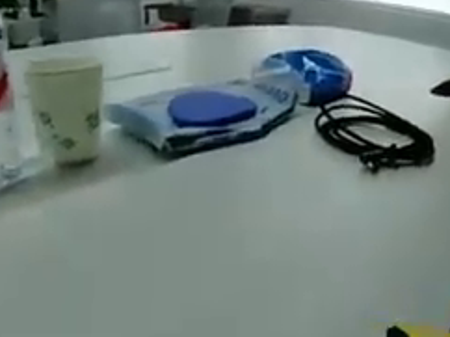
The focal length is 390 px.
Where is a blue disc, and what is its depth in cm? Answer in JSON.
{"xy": [209, 112], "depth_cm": 40.7}
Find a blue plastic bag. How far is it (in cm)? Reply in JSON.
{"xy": [307, 75], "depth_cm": 50.7}
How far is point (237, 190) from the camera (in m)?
0.286
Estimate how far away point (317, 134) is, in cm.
39.3
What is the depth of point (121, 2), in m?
2.002
